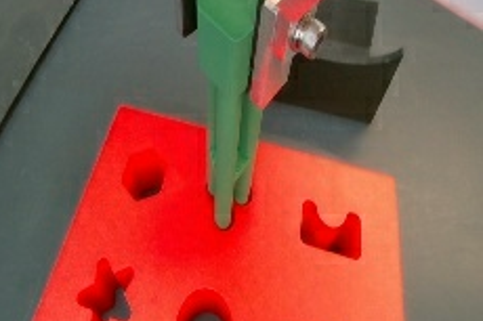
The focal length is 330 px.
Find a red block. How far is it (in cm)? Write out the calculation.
Position in the image: (307, 284)
Opposite edges: (64, 244), (397, 244)
Size in the image = 397 - 64 = 333 px
Actual size ≈ 23.3 cm
Depth = focal length · actual size / size in the image = 330 · 23.3 / 333 = 23.1 cm
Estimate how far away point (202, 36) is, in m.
0.12
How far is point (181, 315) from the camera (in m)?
0.22
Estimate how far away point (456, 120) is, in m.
0.33
